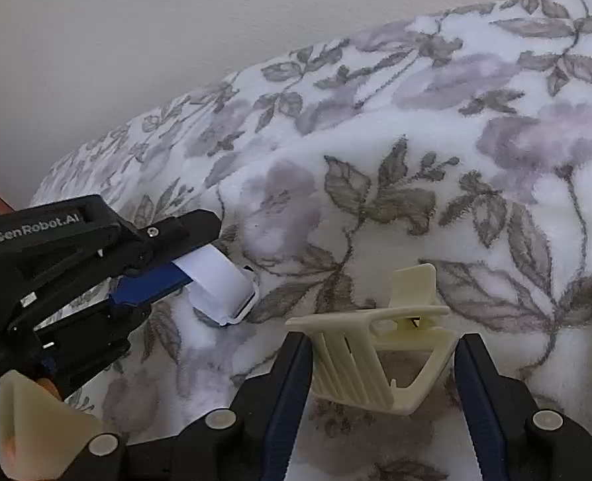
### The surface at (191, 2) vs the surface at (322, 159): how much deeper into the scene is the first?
around 12.2 centimetres

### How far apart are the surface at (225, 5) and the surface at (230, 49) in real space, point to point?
around 5.1 centimetres

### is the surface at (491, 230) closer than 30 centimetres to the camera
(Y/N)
Y

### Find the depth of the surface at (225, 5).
around 35.2 centimetres

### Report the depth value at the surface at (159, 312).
around 25.3 centimetres

